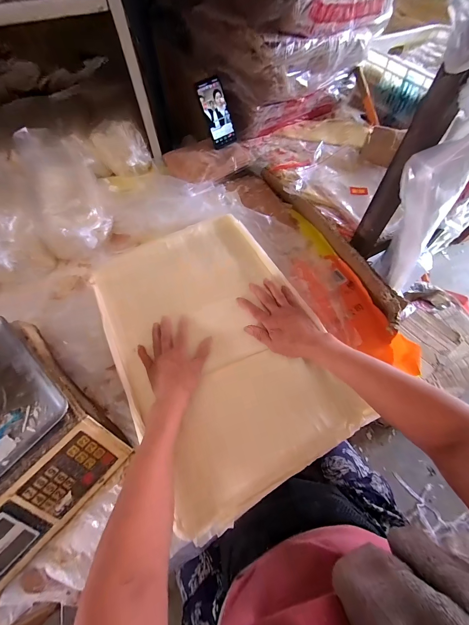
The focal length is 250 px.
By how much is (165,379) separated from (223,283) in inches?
8.96

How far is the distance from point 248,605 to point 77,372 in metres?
0.421

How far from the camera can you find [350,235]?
1.889 ft

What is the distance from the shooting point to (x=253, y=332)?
0.451 meters

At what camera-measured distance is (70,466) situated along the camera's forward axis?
375mm

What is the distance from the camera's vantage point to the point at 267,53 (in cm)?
59.4

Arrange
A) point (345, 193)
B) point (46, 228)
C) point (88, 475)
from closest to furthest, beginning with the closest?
point (88, 475), point (46, 228), point (345, 193)

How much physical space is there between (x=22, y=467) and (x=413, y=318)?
3.662 ft

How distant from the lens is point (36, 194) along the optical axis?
0.556 metres

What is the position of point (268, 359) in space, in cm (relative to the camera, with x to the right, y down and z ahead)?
(6.1, 8.2, 44.8)

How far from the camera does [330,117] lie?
2.811 feet

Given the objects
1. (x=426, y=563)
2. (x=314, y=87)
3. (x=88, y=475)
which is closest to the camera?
(x=426, y=563)

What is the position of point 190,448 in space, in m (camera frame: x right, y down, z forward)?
(-0.068, 0.211, 0.393)

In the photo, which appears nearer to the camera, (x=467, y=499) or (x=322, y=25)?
(x=467, y=499)

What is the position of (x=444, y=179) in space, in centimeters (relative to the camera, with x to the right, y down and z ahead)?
(26.6, -16.9, 32.2)

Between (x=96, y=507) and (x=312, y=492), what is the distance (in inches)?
13.14

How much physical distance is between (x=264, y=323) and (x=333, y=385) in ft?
0.499

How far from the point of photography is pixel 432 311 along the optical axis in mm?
955

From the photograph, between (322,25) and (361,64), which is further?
(361,64)

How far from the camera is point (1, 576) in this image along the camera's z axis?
345mm

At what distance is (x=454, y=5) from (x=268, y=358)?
1.485ft

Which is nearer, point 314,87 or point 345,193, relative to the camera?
point 345,193

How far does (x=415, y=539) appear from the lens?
231mm
